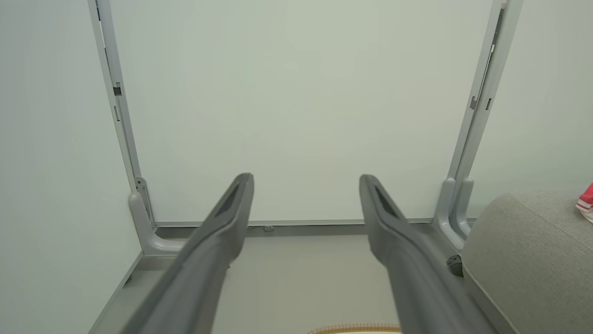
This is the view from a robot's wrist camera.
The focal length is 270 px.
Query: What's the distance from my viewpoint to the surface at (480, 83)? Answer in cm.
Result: The camera is 73.8 centimeters from the surface at (480, 83).
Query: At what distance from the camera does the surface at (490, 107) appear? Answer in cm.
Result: 76.1 centimeters.
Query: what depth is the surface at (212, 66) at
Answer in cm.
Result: That's 66.3 centimeters.
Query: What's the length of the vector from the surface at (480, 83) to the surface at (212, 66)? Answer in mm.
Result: approx 744 millimeters
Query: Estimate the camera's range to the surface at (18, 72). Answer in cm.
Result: It's roughly 34.7 centimeters from the lens.
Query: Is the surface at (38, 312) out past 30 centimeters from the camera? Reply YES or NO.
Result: YES
